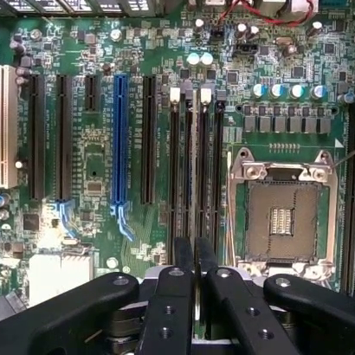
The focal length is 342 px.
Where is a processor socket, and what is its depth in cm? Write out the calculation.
Location: (283, 216)
Edge pixels: (279, 262), (284, 182)
Size in the image = √((284 - 279)² + (262 - 182)²) = 80 px
Physical size ≈ 5.7 cm
Distance = focal length × physical size / size in the image = 342 × 5.7 / 80 = 24.4 cm
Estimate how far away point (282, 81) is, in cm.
23.7
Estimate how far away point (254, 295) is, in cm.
10.1
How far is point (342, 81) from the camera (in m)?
0.235
